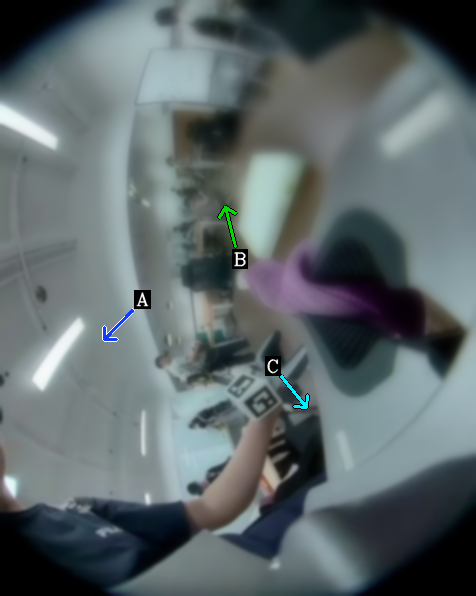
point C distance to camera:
0.4m
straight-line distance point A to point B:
4.5m
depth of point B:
3.0m
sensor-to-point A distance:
2.8m
